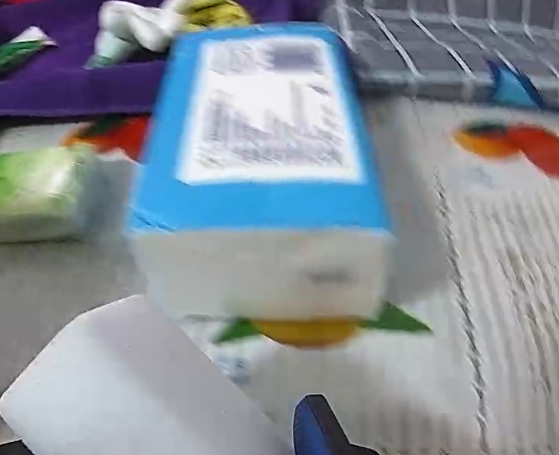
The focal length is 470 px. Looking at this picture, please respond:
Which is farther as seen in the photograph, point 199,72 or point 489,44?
point 489,44

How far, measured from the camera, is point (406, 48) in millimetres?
309

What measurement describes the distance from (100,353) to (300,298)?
107 millimetres

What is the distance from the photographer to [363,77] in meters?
0.29

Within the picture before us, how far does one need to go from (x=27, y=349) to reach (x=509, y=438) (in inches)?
7.98

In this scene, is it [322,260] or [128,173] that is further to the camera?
[128,173]

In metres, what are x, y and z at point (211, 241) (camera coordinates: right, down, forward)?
(-0.022, 0.004, 0.154)

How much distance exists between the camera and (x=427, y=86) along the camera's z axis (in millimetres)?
293

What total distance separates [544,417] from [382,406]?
70 millimetres

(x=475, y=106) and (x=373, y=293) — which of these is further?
(x=475, y=106)

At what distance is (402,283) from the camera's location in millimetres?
203

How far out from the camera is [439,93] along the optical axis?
0.30 m

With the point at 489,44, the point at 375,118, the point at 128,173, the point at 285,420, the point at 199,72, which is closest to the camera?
the point at 285,420

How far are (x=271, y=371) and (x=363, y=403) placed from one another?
37mm

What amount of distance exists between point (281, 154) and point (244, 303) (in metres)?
0.06

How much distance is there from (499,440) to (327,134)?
0.13 m

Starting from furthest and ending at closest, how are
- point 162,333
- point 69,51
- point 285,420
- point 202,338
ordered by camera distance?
point 69,51 > point 202,338 > point 285,420 > point 162,333

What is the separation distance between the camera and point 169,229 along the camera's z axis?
15.0cm

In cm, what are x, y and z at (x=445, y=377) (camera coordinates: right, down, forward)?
(6.7, 5.6, 17.0)

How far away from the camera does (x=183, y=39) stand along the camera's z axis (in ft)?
0.81

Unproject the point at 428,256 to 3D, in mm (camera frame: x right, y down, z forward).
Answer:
(69, 12, 212)

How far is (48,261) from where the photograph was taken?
216 mm

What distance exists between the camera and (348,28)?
317 mm
